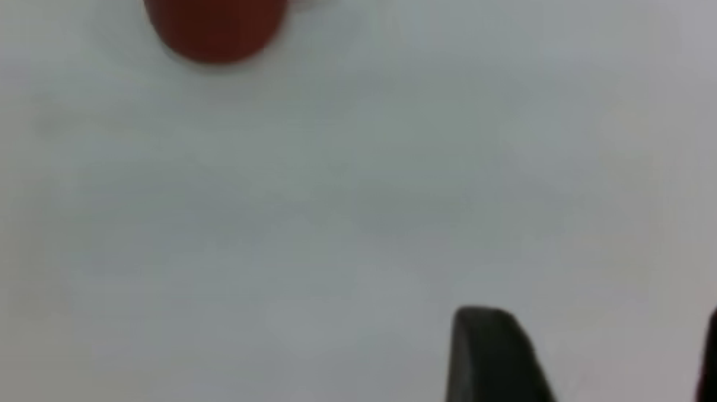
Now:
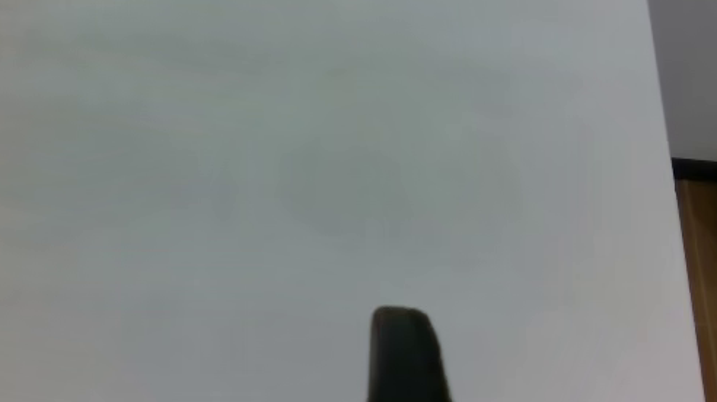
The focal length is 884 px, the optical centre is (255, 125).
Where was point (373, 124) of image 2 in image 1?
[454, 158]
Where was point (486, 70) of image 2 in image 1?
[563, 91]
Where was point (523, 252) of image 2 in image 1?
[625, 274]
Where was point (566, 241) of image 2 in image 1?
[669, 257]
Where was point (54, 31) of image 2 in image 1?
[133, 102]
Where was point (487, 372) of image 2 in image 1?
[601, 401]
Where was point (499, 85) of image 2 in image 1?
[579, 104]
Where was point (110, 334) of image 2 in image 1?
[216, 394]
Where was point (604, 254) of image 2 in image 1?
[710, 267]
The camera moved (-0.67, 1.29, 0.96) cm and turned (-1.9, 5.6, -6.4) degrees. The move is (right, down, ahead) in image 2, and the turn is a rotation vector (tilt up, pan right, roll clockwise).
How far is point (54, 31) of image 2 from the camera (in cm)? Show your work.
Match in image 1: (133, 102)
Lens distortion: small
With the camera's turn undone = (133, 102) rotated by (1.9, -5.6, 6.4) degrees = (48, 53)
Disparity in y = 53 - 31 = 22 px
Pixels from centre = 53 - 125 = -72 px
Depth = (focal length * move down - pixels from centre * move ahead) / disparity = (884 * 1.29 - (-72) * 0.96) / 22 = (1140.36 - (-69.12)) / 22 = 1209.48 / 22 = 55.0 cm
